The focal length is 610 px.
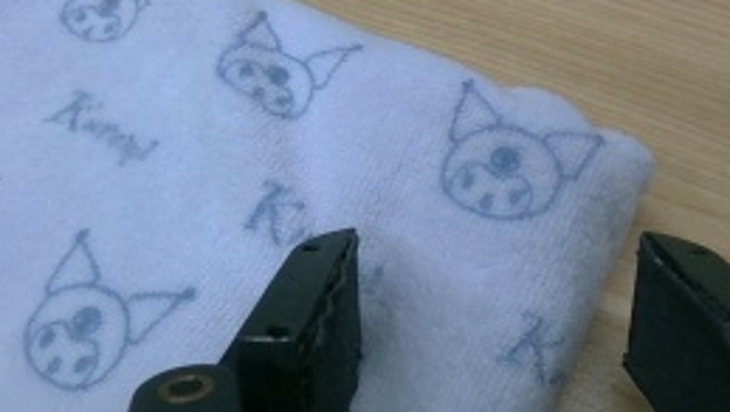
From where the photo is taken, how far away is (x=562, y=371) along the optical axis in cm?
9.4

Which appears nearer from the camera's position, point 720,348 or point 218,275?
point 720,348

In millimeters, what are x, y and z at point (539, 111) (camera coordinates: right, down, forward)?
(31, -17, 107)

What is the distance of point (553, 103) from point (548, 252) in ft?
0.098

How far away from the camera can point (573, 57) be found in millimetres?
151

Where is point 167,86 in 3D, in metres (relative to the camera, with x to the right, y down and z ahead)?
(-0.040, -0.024, 0.133)

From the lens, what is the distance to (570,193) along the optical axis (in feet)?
0.325

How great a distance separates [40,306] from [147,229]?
22mm

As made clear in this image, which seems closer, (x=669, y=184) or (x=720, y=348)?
(x=720, y=348)

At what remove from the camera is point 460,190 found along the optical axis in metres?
0.103

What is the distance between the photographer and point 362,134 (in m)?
0.114

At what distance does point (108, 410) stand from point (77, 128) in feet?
0.200

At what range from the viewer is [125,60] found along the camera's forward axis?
0.140 m

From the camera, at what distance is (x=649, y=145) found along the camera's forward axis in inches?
5.21

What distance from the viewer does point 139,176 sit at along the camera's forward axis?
123 mm

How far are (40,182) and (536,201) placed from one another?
9.5cm

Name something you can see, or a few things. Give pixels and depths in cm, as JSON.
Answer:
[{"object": "towel", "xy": [131, 184], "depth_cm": 12.2}]

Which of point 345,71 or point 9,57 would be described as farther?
point 9,57
